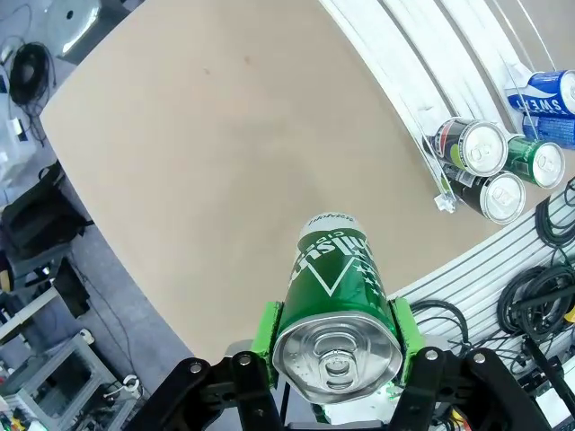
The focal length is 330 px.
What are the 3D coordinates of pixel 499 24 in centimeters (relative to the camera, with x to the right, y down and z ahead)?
(30.5, -28.0, 33.6)

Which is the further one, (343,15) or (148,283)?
(148,283)

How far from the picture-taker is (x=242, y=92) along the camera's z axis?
416 mm

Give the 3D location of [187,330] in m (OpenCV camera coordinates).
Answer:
(-0.180, 0.202, 0.546)

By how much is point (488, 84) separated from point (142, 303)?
176.8 centimetres

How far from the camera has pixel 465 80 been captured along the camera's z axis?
37.0 cm

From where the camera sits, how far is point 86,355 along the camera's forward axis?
5.331 ft

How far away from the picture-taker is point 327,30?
0.379m

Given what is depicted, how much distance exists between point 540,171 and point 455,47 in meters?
0.207

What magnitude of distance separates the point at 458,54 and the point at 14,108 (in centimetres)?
215.5

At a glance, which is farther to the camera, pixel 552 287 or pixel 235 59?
pixel 552 287

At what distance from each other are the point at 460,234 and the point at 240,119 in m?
0.363

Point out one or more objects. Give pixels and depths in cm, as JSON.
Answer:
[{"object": "bare tan desk", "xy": [224, 161], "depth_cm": 44.8}, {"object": "black-and-green can", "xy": [473, 148], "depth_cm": 27.2}, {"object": "blue can", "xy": [548, 95], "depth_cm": 27.3}, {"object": "white rack", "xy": [431, 53], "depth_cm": 36.6}, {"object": "green can", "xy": [338, 287], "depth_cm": 12.2}]

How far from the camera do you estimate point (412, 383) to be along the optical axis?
0.086 metres

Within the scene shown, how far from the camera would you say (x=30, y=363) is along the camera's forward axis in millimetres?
1782

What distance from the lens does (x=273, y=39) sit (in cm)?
39.0

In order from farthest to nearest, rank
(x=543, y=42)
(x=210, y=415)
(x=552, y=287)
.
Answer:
(x=552, y=287) > (x=543, y=42) > (x=210, y=415)

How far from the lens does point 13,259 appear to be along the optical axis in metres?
1.163
